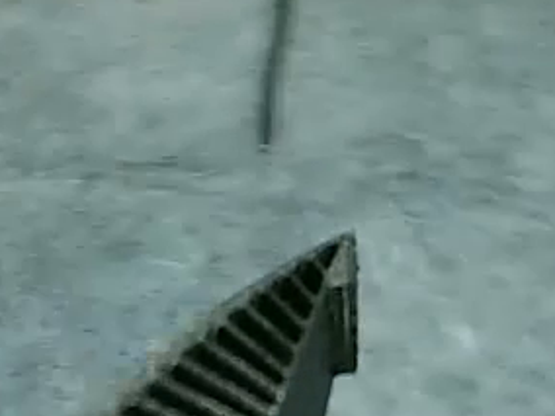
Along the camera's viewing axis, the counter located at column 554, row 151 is 232 mm out.
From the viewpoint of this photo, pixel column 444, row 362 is 223 mm away.
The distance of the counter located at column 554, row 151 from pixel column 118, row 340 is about 128 mm.
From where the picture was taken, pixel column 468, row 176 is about 237 mm away.
